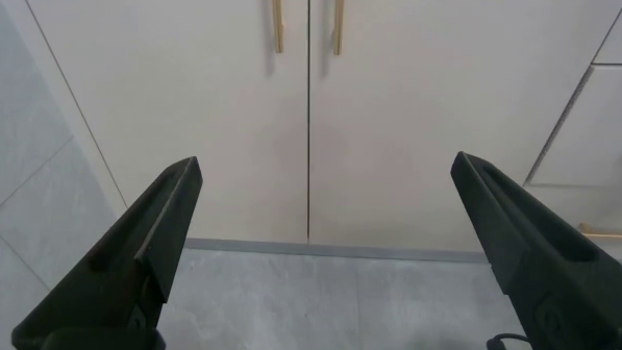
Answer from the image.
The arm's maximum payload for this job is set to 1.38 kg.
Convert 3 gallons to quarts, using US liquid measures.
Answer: 12 quarts
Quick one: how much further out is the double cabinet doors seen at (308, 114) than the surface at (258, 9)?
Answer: Approx. 10.0 centimetres.
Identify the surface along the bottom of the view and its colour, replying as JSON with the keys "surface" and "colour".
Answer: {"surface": "tiled floor", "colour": "grey"}
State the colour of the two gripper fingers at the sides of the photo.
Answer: The gripper fingers are black.
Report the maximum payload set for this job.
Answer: 1.38 kg
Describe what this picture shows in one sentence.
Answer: A pair of closed, pale cabinet doors with gold-coloured handles stands above a grey floor, seen between two gripper fingers.
